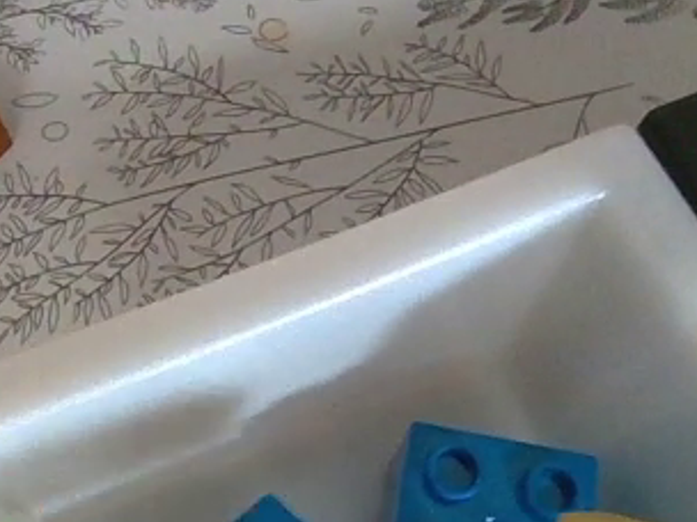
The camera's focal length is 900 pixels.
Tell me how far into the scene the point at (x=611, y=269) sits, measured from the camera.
13.8 centimetres

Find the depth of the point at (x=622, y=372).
14.8 centimetres

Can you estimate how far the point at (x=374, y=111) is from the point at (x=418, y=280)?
10.5 centimetres

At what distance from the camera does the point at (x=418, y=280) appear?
13.1 centimetres

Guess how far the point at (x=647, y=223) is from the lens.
13.1 centimetres

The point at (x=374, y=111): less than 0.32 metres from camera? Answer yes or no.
Yes

